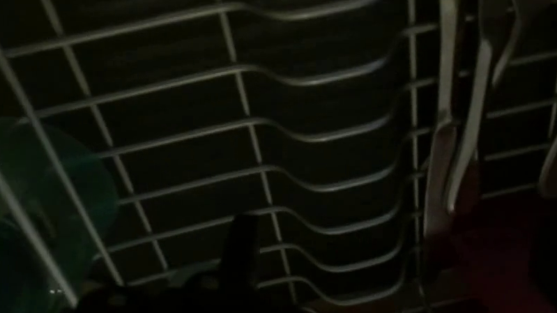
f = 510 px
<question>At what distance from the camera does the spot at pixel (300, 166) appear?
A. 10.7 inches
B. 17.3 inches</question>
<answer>A. 10.7 inches</answer>
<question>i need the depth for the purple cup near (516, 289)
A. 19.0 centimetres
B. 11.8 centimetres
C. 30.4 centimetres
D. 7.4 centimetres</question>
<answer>C. 30.4 centimetres</answer>
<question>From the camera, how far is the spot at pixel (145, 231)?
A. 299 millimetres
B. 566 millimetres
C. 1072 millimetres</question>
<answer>A. 299 millimetres</answer>
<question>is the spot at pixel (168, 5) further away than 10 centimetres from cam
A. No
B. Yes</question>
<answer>B. Yes</answer>
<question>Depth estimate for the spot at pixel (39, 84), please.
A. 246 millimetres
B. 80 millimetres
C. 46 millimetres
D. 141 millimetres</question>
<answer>A. 246 millimetres</answer>
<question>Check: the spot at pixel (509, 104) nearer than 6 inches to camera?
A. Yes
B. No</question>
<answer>B. No</answer>
